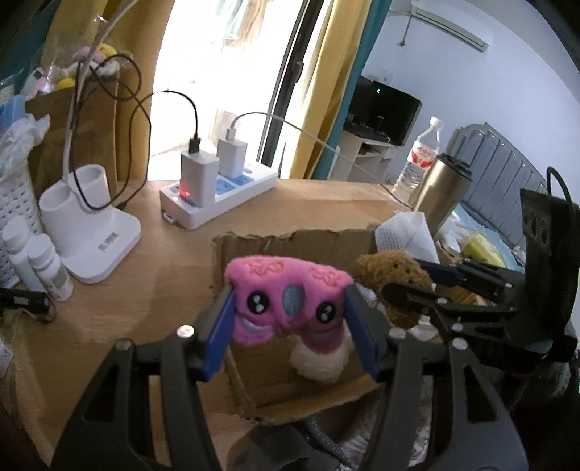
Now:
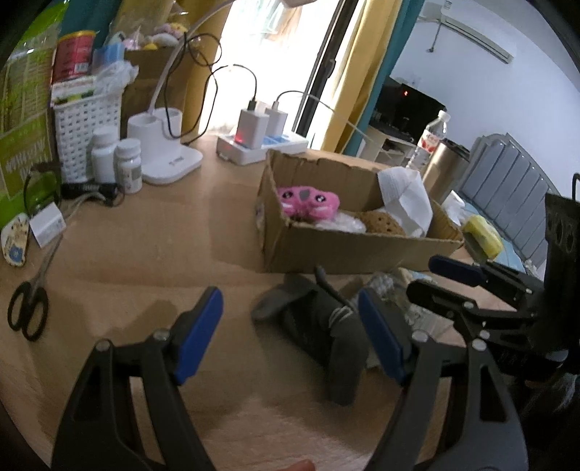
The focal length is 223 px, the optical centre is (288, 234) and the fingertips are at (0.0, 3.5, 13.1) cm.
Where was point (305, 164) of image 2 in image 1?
[272, 244]
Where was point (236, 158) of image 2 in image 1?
[184, 221]
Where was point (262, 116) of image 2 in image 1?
[209, 162]
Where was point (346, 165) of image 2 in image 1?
[331, 232]
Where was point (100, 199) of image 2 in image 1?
[31, 317]
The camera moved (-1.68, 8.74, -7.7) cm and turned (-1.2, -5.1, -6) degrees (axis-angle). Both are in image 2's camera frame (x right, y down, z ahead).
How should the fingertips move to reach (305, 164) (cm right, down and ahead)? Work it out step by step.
In image 1: (272, 244)
Lens distortion: small
Corrected for the turn = (272, 244) rotated by (1.2, 5.1, 6) degrees = (291, 239)
Parallax in y = 239 - 164 = 75 px
Pixels from centre = 239 - 234 = 5 px
Depth = (focal length * move down - pixels from centre * move ahead) / parallax = (223 * 8.74 - 5 * (-7.7)) / 75 = (1949.02 - (-38.5)) / 75 = 1987.52 / 75 = 26.5 cm
Right of the camera ~ 2.0 cm
Down from the camera ~ -8.6 cm
From the fingertips = (right, down, depth) - fingertips = (2.0, -8.6, 26.5) - (0.0, 3.5, 13.1) = (2.0, -12.1, 13.4) cm
Between the fingers? no
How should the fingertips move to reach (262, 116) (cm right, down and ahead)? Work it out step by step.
In image 1: (209, 162)
Lens distortion: too large to triangulate
Depth ~ 29.5 cm
Right of the camera ~ -3.9 cm
Down from the camera ~ -17.4 cm
From the fingertips = (right, down, depth) - fingertips = (-3.9, -17.4, 29.5) - (0.0, 3.5, 13.1) = (-3.9, -20.9, 16.4) cm
Between the fingers? no
